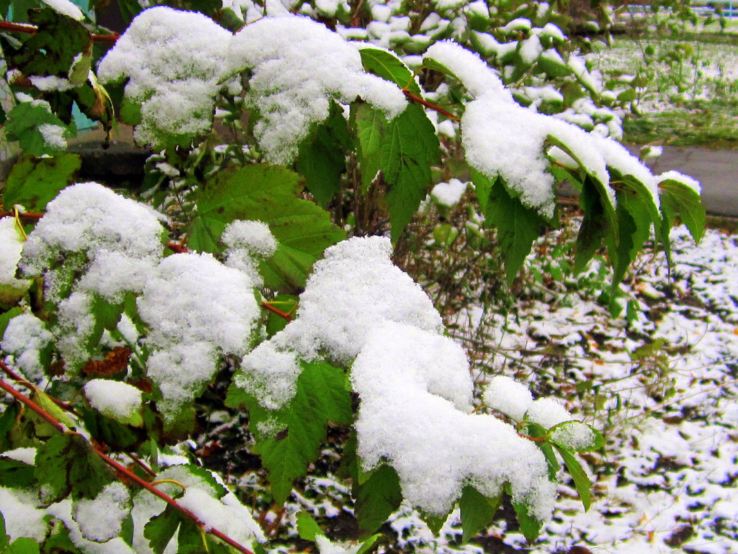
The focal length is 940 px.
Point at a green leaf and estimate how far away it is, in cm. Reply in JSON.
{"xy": [269, 209], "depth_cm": 43.1}
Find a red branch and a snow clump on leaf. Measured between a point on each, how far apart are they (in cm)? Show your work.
Red branch: pixel (429, 105), depth ≈ 48.5 cm
Snow clump on leaf: pixel (399, 382), depth ≈ 40.4 cm
Gap in the image plane ≈ 13.5 cm
Depth gap = 48.5 - 40.4 = 8.1 cm
Distance = sqrt(gap in the image plane^2 + depth gap^2) = sqrt(13.5^2 + 8.1^2) = 15.7 cm
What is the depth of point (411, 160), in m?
0.475
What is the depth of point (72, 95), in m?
0.507
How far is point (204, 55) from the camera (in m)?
0.454
